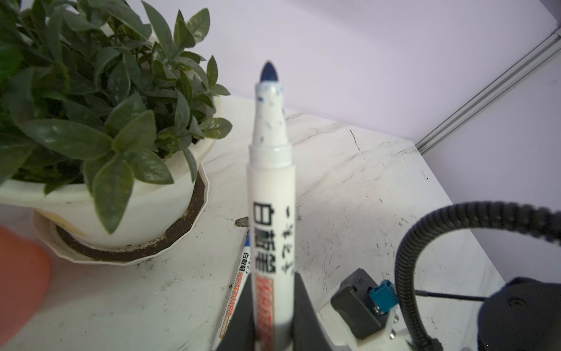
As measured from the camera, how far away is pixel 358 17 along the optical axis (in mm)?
349

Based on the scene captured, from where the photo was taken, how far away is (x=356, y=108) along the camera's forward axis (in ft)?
1.67

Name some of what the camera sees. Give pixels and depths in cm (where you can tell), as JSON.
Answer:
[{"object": "white pen", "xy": [271, 194]}, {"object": "capped blue pen", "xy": [239, 273], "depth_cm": 22.9}]

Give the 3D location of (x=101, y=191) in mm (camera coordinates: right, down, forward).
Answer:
(-67, 7, 76)

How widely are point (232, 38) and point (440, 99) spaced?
55.5 centimetres

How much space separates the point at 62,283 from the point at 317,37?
0.46 meters

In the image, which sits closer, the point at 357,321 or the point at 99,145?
the point at 99,145

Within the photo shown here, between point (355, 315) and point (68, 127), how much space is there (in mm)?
190

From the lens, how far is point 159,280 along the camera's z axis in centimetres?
20.7

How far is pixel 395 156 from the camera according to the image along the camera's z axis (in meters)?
0.55

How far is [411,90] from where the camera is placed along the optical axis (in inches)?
19.42

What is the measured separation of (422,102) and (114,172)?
666 millimetres

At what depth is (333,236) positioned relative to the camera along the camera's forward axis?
0.32m

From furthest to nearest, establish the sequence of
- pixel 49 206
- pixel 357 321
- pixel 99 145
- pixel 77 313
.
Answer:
pixel 77 313 → pixel 357 321 → pixel 49 206 → pixel 99 145

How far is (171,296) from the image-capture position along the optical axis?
0.20 metres

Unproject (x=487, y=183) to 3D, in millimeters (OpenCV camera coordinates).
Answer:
(555, 28, 516)

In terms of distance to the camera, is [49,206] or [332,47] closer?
[49,206]

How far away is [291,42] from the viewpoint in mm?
364
